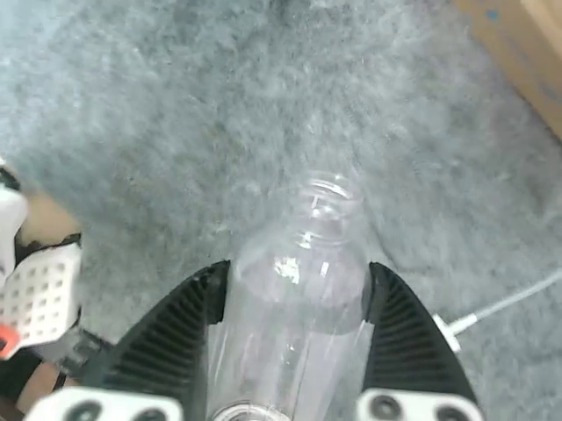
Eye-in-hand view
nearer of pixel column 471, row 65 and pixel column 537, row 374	Pixel column 471, row 65
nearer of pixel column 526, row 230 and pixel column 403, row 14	Pixel column 403, row 14
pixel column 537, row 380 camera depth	10.2 inches
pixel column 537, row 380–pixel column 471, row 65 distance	8.2 inches
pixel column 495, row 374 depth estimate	10.2 inches
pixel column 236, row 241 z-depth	8.9 inches
